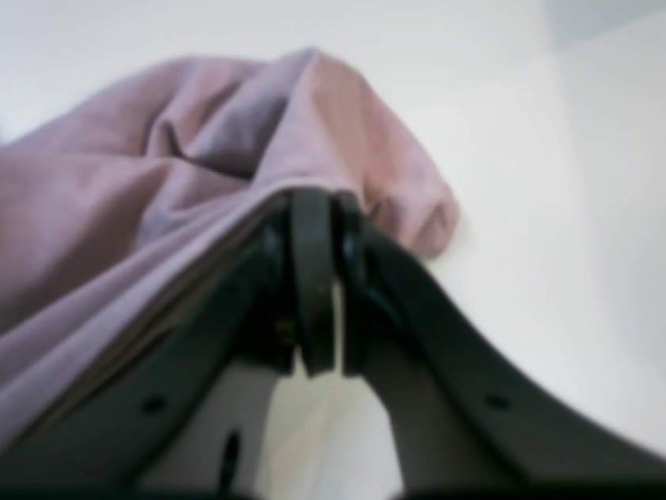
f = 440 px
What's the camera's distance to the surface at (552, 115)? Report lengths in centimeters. ~20.0 centimetres
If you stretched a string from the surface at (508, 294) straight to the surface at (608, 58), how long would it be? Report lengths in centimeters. ~13.1 centimetres
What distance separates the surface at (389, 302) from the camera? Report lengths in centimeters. ~8.2 centimetres
